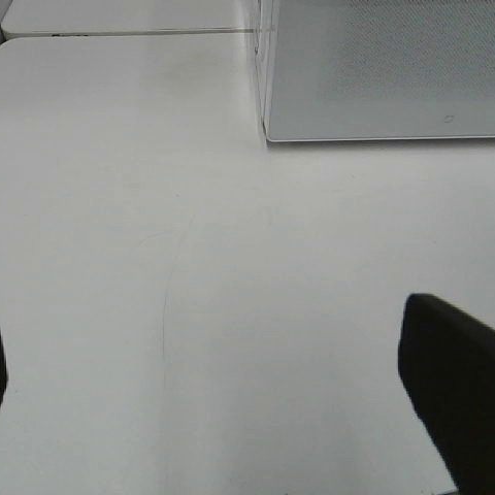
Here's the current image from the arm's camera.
**Tell me the sideways distance I'd have to cover to line up with the microwave near (351,69). Reply in plain English.**
About 14.1 cm right.

**How much up-down offset separates the microwave near (351,69) from the TCP's approach line in the tool frame? Reply in plain English.**
3.9 cm up in the tool frame.

**How much more must the gripper move forward for its fingers to be level with the microwave near (351,69)? Reply in plain English.**
The microwave near (351,69): 38.6 cm.

